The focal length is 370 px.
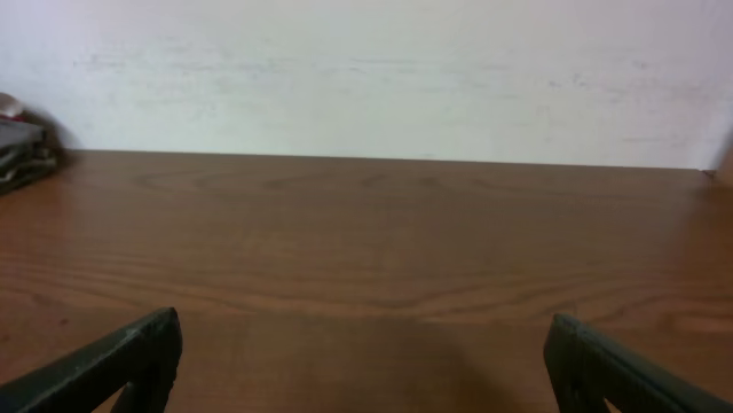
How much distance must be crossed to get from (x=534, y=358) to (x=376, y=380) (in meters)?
0.126

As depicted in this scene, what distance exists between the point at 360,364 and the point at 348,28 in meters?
0.443

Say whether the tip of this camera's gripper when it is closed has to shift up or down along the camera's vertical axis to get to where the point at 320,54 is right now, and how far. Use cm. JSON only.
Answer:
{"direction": "up", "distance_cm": 25.5}

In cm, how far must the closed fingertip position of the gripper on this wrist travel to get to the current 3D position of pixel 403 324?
23.6

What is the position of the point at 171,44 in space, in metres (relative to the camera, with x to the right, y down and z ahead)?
(-0.284, -0.238, 0.546)

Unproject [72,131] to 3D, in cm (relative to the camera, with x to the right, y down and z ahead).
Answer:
(-49.2, -12.4, 62.4)

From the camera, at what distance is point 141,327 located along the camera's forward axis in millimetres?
80

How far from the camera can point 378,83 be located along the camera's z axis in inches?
22.09

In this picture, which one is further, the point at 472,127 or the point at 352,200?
the point at 472,127

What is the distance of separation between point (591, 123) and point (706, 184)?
0.194m

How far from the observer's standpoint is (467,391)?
0.869 ft

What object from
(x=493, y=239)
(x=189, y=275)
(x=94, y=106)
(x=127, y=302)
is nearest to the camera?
(x=127, y=302)

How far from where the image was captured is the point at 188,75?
1.863ft

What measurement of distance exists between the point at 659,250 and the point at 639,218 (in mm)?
71

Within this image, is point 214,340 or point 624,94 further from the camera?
point 624,94

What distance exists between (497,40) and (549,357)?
20.80 inches

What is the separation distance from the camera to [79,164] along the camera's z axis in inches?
23.01

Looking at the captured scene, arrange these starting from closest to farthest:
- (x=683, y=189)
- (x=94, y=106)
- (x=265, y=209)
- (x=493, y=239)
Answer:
(x=493, y=239) < (x=265, y=209) < (x=683, y=189) < (x=94, y=106)

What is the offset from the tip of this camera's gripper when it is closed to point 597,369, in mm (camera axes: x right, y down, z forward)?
(48, -1, -19)

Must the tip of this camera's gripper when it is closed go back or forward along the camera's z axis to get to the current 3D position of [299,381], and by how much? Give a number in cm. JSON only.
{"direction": "forward", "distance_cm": 17.5}

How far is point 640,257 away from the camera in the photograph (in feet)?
1.329

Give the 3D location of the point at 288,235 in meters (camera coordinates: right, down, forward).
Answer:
(-0.086, 0.035, 0.428)

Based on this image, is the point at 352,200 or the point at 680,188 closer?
the point at 352,200

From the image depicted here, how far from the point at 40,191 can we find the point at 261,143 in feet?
1.015

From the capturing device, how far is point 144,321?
82 mm

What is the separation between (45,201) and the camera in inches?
19.08

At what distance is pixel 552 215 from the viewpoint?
0.479m
